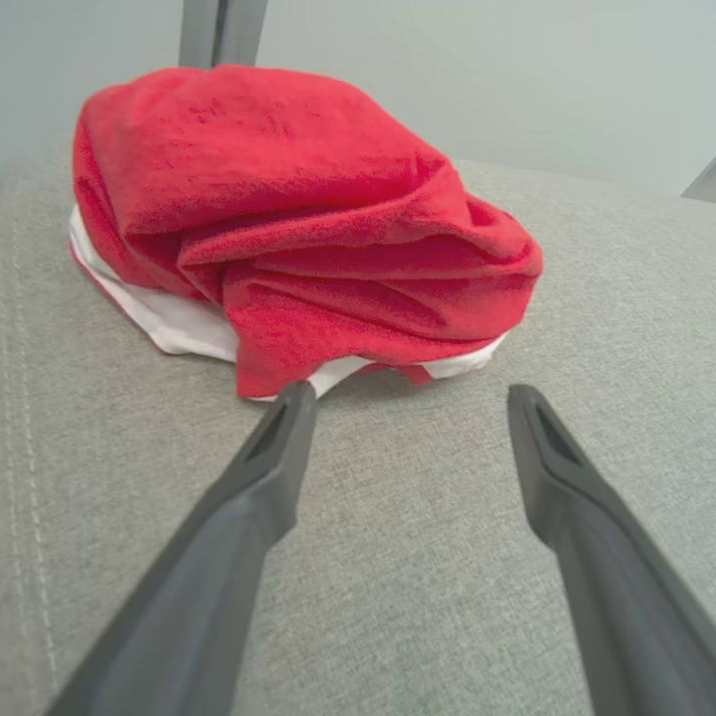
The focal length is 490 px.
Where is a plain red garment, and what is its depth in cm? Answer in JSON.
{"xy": [274, 207], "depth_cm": 15.2}
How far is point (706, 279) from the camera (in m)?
0.42
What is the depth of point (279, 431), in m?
0.09
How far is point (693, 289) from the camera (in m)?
0.40
